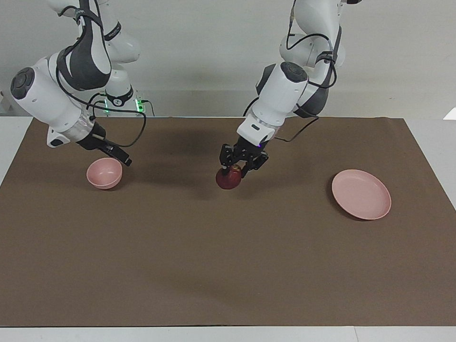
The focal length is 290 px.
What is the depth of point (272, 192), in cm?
102.9
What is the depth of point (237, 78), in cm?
185.2
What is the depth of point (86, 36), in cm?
63.5
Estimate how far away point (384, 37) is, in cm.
163.0
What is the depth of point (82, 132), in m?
0.701
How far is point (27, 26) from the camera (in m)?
1.550
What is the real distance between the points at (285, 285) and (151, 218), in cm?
46.0
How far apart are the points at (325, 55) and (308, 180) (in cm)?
45.6
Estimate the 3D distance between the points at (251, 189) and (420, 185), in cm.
61.3
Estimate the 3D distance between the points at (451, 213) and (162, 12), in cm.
151.5
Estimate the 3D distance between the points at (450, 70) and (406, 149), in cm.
113.8
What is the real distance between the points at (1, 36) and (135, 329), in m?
1.693
